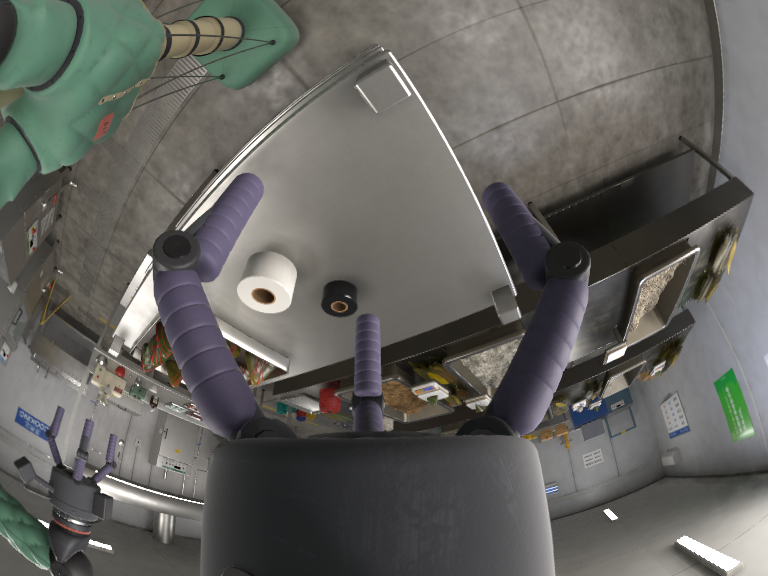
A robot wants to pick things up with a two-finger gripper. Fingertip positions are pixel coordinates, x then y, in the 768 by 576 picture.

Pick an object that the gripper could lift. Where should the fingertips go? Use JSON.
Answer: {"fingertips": [[239, 270], [297, 288]]}

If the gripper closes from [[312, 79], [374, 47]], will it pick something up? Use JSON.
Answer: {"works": false, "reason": "slips"}

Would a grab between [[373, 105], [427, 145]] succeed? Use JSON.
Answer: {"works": false, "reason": "finger_hits_object"}

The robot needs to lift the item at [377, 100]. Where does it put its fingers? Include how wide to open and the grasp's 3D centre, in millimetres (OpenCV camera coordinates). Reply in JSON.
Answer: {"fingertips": [[354, 99], [410, 69]], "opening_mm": 58, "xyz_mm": [-2, -181, 214]}

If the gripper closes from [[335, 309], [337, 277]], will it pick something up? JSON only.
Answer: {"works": true}

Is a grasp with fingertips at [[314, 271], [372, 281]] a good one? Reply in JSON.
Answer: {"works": false, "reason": "misses"}

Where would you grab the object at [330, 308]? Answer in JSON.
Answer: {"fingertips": [[316, 292], [364, 296]]}

